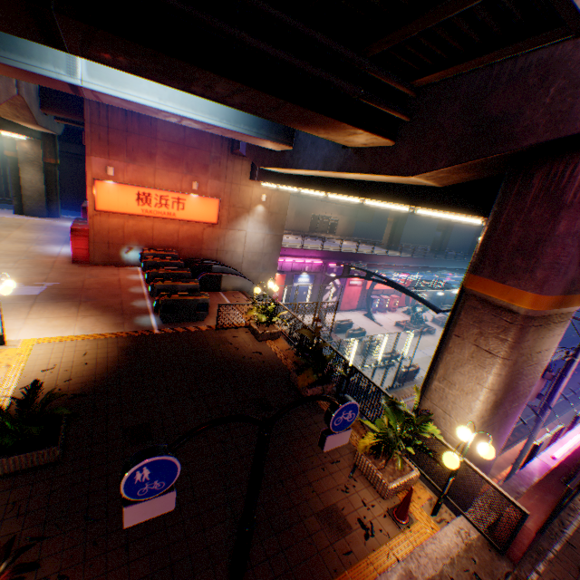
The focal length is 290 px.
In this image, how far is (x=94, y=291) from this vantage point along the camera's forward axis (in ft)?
44.2

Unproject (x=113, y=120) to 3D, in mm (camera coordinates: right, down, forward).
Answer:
(-9008, -8637, 14820)

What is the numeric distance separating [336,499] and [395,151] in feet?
27.8

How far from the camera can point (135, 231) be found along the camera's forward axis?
674 inches

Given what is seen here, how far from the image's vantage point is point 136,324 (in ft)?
37.2

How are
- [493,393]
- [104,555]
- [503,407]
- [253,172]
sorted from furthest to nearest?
[253,172] > [503,407] > [493,393] > [104,555]

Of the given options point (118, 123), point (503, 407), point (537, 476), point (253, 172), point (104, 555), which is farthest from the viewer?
point (253, 172)

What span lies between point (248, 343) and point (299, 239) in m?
30.9

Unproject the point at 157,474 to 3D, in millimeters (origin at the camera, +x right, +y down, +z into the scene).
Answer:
(-1360, 1889, 2971)

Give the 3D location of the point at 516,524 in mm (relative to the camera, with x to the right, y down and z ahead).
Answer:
(4233, 4386, 5430)

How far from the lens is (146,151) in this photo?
1597 cm

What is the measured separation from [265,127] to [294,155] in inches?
61.2

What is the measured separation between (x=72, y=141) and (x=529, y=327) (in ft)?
144

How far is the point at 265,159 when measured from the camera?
14094 millimetres

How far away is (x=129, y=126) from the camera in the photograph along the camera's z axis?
15203 mm

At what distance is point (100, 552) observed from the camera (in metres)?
4.63

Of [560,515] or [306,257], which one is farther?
[306,257]

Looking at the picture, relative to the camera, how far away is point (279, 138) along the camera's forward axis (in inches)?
458

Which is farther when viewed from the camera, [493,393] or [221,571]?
[493,393]

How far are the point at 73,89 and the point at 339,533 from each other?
44.4 ft

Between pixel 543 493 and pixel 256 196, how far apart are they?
62.8 feet

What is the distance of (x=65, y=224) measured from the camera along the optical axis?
2452 cm

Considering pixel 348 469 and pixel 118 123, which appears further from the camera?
pixel 118 123
